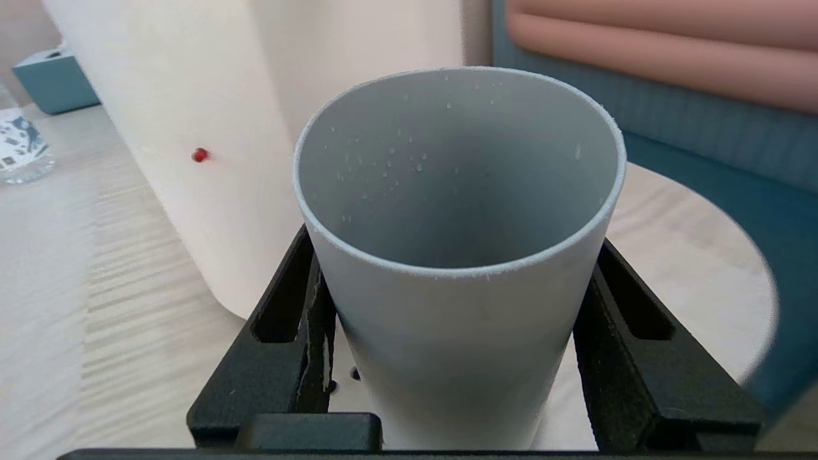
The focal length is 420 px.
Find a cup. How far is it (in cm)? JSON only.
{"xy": [458, 171], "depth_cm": 13.0}
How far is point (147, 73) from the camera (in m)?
0.174
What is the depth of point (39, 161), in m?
0.535
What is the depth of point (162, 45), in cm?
16.5
